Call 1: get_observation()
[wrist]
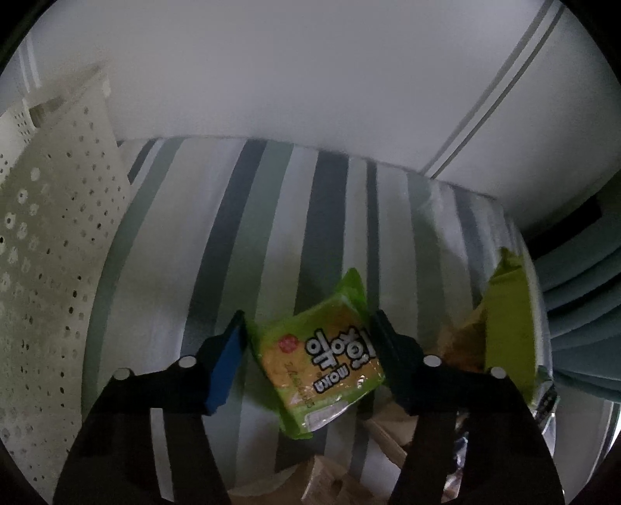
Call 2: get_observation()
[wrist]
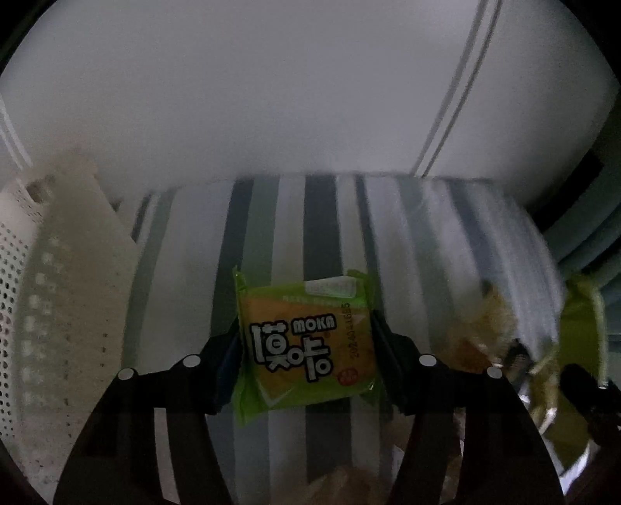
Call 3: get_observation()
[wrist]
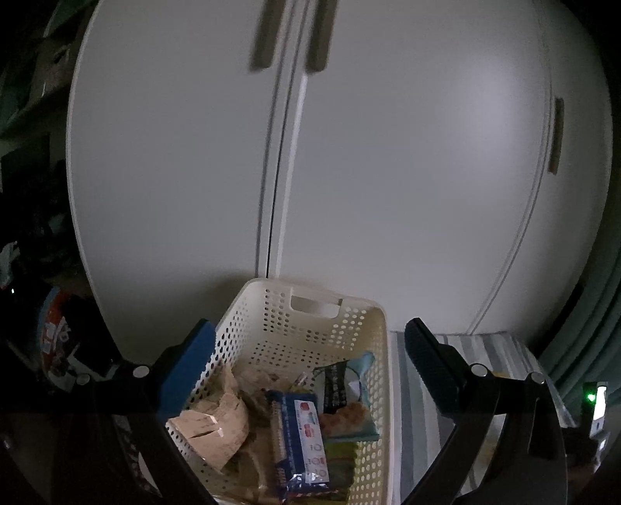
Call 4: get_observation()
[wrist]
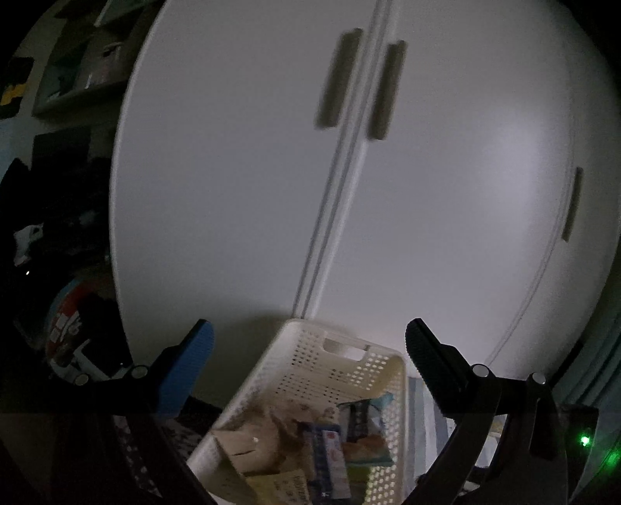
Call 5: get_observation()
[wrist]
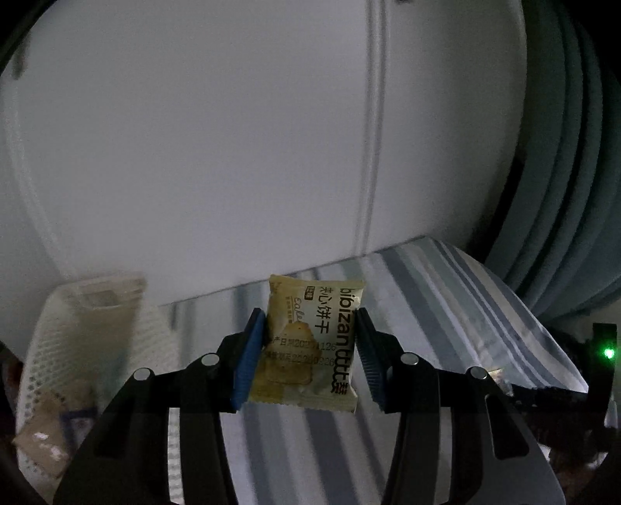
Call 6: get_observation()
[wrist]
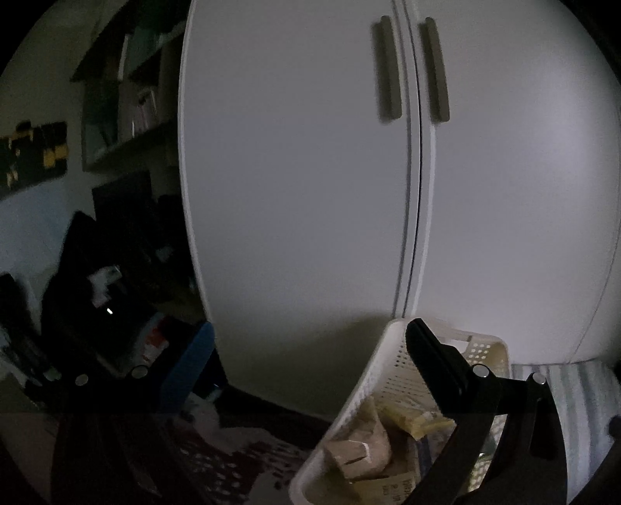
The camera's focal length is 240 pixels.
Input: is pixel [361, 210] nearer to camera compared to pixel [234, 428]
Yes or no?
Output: Yes.
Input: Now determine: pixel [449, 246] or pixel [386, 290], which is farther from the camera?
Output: pixel [386, 290]
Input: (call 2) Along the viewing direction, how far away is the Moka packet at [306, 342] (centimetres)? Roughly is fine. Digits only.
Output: 9
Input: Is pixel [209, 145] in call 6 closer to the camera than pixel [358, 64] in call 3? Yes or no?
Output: No.
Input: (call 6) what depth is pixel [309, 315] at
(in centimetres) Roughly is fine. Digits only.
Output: 43
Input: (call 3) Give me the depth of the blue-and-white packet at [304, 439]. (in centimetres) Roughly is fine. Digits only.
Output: 17
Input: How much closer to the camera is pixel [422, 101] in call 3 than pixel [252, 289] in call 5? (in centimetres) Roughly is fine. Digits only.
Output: 11
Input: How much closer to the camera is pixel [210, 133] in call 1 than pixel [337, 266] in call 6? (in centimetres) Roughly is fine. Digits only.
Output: 21
